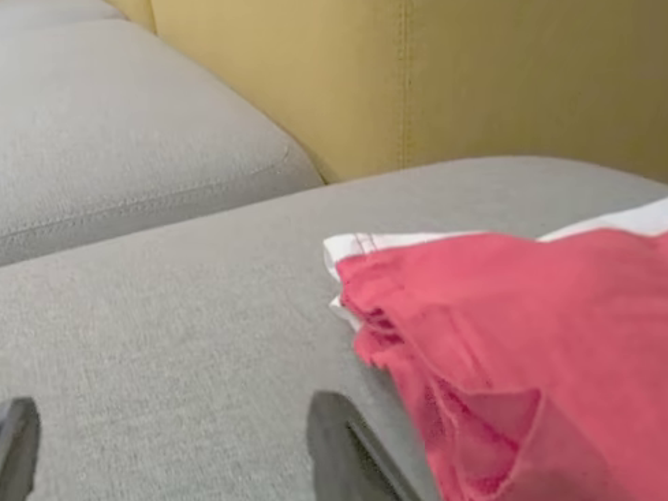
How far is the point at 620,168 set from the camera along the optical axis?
66.2cm

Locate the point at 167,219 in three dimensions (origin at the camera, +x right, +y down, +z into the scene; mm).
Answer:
(-140, -29, 572)

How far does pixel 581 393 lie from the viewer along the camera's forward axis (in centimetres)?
18.4

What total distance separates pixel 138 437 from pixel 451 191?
10.57 inches

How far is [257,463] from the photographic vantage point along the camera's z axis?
209 mm

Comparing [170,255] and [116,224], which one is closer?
[170,255]

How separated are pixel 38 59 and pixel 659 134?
0.812 meters

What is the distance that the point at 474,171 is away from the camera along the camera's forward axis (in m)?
0.472

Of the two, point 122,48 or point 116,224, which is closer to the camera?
point 116,224

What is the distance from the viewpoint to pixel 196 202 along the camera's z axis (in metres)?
0.582

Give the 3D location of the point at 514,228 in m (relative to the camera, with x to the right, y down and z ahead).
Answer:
(0.086, -0.009, 0.369)

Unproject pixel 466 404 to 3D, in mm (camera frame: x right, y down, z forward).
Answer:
(32, 38, 173)

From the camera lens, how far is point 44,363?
25.9cm

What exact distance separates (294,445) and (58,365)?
11.0cm

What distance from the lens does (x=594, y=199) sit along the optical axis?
40.7 centimetres

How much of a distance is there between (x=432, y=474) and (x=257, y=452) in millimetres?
53

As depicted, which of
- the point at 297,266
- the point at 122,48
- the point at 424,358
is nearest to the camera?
the point at 424,358

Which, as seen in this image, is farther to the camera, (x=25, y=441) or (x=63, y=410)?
(x=63, y=410)

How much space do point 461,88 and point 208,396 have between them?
40.5 cm

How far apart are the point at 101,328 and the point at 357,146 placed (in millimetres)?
382

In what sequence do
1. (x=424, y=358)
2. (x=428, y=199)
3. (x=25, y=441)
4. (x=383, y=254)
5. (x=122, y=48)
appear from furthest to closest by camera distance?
(x=122, y=48), (x=428, y=199), (x=383, y=254), (x=424, y=358), (x=25, y=441)

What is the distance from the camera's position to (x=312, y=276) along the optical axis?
0.324 m

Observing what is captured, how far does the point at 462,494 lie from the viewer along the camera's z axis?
17.8cm
